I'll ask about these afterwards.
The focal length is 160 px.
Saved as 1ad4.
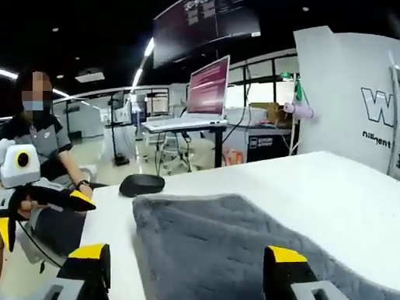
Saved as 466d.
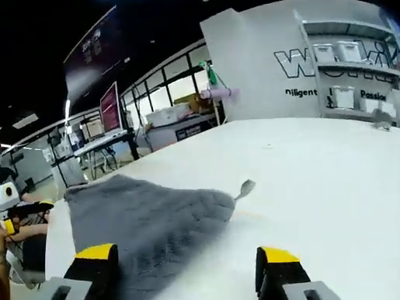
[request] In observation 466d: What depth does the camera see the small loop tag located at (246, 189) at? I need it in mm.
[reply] 263 mm.
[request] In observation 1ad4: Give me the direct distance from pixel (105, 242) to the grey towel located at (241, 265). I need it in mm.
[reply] 182 mm.
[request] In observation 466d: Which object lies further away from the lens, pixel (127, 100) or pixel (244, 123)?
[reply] Pixel (127, 100).
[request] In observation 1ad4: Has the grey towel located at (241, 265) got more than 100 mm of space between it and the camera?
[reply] Yes.
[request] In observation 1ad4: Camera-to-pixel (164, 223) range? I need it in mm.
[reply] 180 mm.
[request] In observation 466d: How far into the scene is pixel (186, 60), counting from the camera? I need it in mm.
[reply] 3632 mm.
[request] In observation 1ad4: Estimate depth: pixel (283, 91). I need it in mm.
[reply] 3099 mm.
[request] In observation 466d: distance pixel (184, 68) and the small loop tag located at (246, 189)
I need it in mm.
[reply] 4120 mm.
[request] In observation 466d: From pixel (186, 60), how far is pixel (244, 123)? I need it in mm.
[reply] 3422 mm.
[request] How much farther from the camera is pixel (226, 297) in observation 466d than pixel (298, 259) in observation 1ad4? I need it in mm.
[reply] 26 mm.
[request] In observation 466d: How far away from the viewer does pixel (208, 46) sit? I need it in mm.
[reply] 2494 mm.
